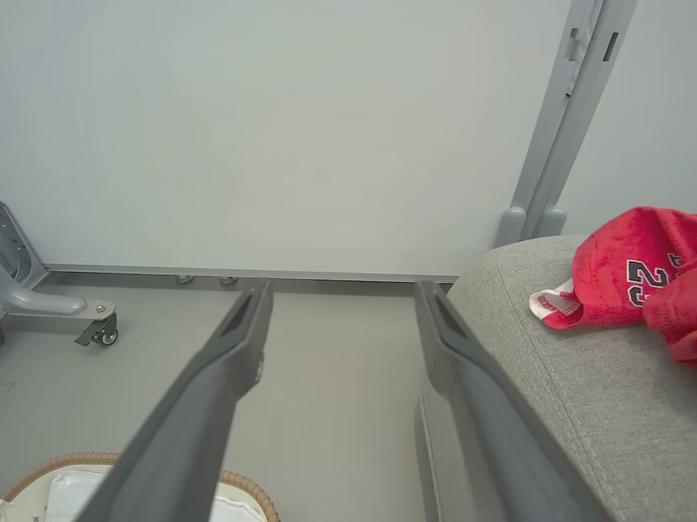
- What's the distance to the point at (643, 340) from the camera position in centimeters?
- 23.9 cm.
- Determine whether the point at (254, 40) is located at a distance greater than 30 cm from the camera.
- Yes.
- What's the depth of the point at (361, 433) in this frame in centimeters?
- 53.2 cm.
- need distance the point at (42, 145) to the point at (643, 340)
Give it in centimeters.
- 81.0 cm.
- Relative to the camera, is the point at (269, 45) nearer than the point at (42, 145)?
- Yes.
- Give the depth of the point at (201, 327) relative to the camera. Give it in centimeters.
- 69.0 cm.
- Give me the range from the camera to the point at (679, 472). Give it in centimeters.
- 18.1 cm.
